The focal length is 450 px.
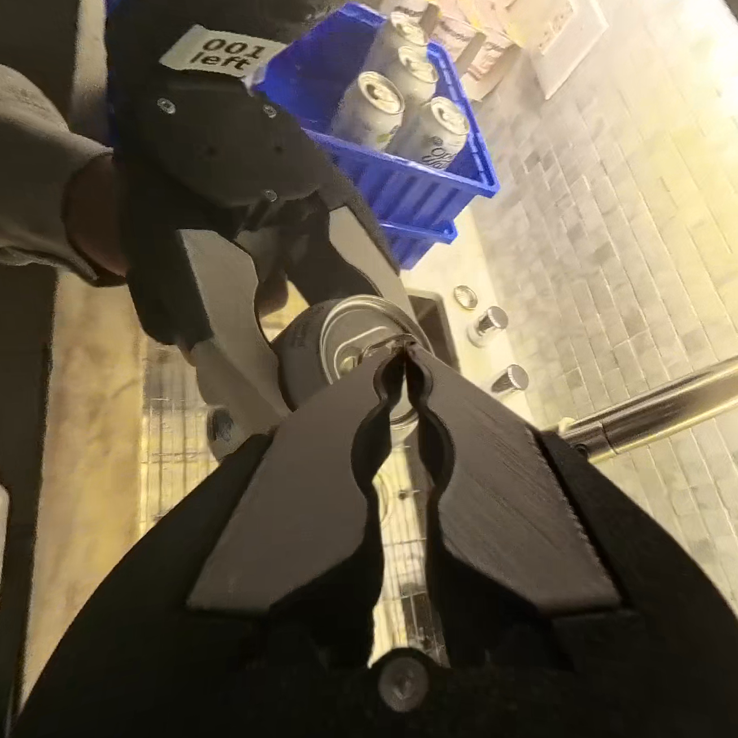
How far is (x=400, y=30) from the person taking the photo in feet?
1.91

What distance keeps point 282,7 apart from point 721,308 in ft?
1.74

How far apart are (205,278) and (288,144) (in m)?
0.08

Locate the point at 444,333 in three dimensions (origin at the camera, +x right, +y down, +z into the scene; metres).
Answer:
(0.129, -0.052, 0.727)

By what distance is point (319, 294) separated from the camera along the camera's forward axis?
225mm

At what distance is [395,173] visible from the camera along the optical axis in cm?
52.7

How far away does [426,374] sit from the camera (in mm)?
116

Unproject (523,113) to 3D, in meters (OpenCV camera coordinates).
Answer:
(0.265, -0.421, 0.762)

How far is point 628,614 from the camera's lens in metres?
0.06

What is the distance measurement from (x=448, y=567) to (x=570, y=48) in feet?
2.76

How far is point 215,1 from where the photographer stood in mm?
143

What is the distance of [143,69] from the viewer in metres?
0.18

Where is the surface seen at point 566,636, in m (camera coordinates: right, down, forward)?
(0.027, 0.036, 0.056)

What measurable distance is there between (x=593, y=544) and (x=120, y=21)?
0.22 meters

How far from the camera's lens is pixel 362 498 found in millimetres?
80

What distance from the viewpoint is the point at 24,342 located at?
4.093 ft
